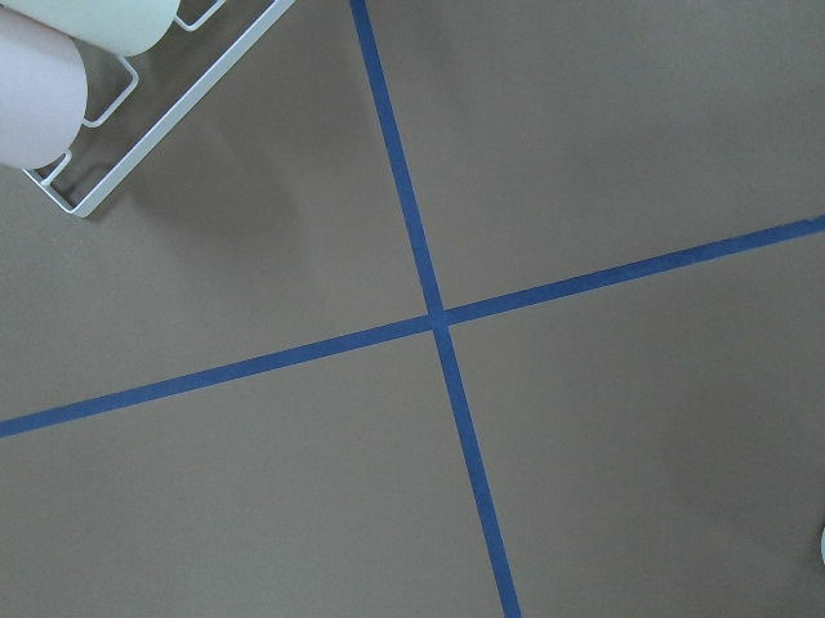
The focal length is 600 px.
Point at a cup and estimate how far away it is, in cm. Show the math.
Location: (44, 89)
Endpoints: (43, 26), (43, 165)
Apparent span = 165 - 26 = 139 px
Actual span: about 6.6 cm
Distance from the camera = focal length * actual span / apparent span = 600 * 6.6 / 139 = 28.5 cm
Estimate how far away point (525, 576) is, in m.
0.36
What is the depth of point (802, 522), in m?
0.36
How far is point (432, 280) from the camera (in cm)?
37.4
